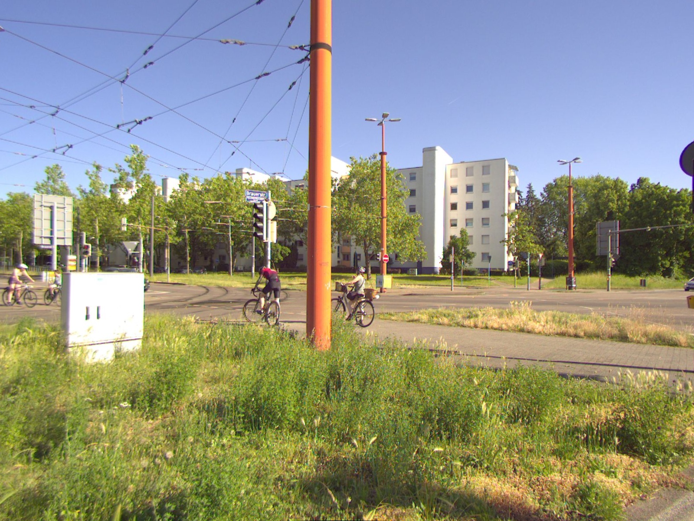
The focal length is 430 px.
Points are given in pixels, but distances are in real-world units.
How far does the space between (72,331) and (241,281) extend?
3404 centimetres

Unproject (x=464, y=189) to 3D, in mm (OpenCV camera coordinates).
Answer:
(19935, -11551, 72630)

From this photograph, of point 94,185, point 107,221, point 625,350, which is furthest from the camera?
point 107,221

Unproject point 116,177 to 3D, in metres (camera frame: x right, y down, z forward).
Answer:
(-23.45, -8.07, 43.34)

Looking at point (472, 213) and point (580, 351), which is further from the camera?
point (472, 213)

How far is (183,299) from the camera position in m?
21.6

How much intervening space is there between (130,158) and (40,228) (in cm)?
1763

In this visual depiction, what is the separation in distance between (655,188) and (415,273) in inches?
1332

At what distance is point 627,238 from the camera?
59304 mm

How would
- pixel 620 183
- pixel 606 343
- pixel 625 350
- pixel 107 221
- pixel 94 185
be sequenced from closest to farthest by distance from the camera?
pixel 625 350 → pixel 606 343 → pixel 94 185 → pixel 107 221 → pixel 620 183

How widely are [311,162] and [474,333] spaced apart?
18.1ft

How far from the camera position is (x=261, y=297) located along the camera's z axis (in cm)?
1209

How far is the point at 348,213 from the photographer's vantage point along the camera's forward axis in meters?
51.3

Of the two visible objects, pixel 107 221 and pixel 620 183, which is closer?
pixel 107 221

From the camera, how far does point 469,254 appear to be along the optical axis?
59.9m

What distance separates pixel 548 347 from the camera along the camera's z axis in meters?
8.27

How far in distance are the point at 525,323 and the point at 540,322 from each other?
15.8 inches

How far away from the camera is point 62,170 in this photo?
56268 mm

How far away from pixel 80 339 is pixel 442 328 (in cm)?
783

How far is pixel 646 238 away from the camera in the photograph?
61298 mm

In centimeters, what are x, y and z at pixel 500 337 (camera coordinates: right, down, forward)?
(340, 164, 950)

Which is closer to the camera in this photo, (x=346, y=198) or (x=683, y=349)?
(x=683, y=349)

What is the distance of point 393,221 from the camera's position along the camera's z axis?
186 ft
